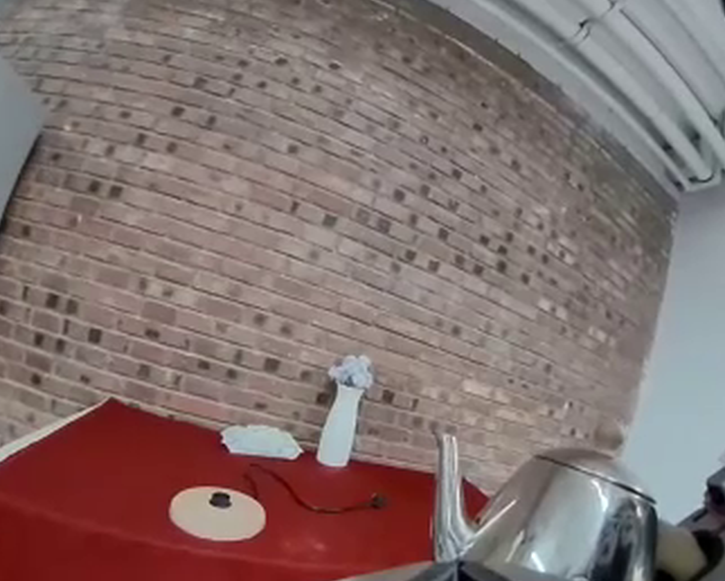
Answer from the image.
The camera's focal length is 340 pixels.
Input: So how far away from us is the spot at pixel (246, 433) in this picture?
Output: Approx. 0.868 m
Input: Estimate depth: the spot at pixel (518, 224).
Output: Approx. 1.298 m
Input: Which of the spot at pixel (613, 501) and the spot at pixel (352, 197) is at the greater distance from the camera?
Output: The spot at pixel (352, 197)
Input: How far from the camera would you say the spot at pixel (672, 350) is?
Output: Approx. 1.284 m
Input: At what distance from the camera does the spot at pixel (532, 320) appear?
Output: Approx. 1.252 m
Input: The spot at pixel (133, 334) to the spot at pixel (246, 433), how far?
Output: Approx. 0.473 m
